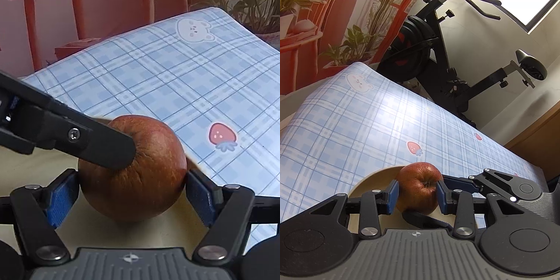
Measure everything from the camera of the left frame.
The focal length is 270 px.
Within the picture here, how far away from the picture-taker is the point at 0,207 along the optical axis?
8.2 centimetres

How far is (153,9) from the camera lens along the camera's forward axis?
0.65 metres

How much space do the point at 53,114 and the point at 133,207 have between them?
6.0 centimetres

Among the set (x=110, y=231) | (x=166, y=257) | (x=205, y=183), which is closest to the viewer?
(x=166, y=257)

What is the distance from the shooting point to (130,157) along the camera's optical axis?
114 millimetres

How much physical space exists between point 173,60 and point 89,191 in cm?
20.5

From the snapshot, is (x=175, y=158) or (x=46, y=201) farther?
(x=175, y=158)

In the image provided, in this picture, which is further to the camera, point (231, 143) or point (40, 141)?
point (231, 143)

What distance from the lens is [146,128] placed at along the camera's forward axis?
0.413ft

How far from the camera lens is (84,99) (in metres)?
0.25

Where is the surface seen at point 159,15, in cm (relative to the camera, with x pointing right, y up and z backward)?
(5.4, 32.2, -66.8)

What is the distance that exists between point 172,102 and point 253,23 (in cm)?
65.0

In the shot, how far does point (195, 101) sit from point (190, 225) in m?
0.12

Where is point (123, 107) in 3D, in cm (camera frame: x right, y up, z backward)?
(-1.5, 2.9, -24.4)

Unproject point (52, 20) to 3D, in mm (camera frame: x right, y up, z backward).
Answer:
(-221, 298, -628)

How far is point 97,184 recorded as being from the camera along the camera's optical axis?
12.0cm

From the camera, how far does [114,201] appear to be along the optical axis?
0.12m

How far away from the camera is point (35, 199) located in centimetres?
8.8

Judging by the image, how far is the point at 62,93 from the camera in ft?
0.85

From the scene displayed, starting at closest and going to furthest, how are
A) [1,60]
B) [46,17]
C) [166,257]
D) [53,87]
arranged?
1. [166,257]
2. [53,87]
3. [46,17]
4. [1,60]

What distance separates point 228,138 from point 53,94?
0.17 metres

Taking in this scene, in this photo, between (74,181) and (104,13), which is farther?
(104,13)

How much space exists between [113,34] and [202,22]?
1.310 ft
